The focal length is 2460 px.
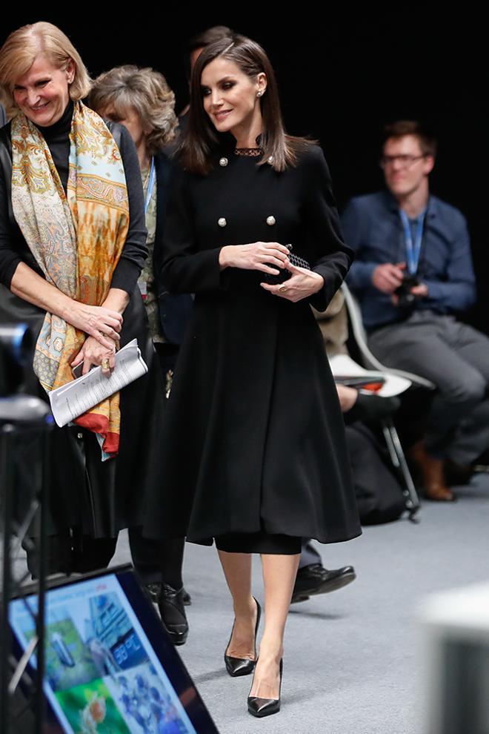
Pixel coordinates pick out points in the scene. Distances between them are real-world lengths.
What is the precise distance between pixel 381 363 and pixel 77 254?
16.4 feet

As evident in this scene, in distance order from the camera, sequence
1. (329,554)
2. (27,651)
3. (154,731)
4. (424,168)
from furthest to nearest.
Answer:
(424,168) > (329,554) > (154,731) > (27,651)

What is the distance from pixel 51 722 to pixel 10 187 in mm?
2423

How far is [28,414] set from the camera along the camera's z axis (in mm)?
2758

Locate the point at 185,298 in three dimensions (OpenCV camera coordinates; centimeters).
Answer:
(-17, -19, 696)

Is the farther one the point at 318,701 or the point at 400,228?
the point at 400,228

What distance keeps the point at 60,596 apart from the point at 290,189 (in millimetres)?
1776

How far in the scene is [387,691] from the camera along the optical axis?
18.4 feet

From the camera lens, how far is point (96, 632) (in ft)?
13.2

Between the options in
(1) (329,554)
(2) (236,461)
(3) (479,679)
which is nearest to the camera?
(3) (479,679)

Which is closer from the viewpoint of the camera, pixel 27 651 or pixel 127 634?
pixel 27 651

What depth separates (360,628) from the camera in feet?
22.1

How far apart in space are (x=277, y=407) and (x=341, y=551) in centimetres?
351

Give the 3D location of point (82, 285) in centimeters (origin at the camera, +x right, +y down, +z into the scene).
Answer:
(-40, -20, 607)

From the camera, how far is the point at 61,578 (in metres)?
3.95

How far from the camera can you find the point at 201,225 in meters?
5.57

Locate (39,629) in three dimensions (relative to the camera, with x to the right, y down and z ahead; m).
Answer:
(-0.24, 0.31, 2.90)

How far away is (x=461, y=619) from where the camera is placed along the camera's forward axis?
169 centimetres

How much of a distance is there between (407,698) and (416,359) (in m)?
5.22

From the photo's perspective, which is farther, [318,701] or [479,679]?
[318,701]

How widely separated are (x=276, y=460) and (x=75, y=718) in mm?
1590

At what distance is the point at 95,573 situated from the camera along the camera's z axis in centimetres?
407

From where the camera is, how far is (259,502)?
5383 mm
